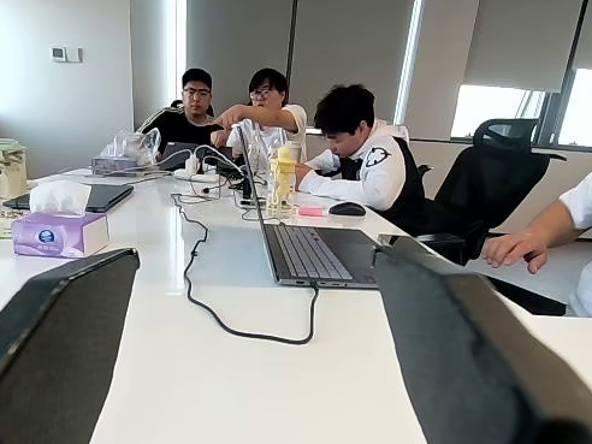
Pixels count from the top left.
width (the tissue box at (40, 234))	64 mm
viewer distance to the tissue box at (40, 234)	593 mm
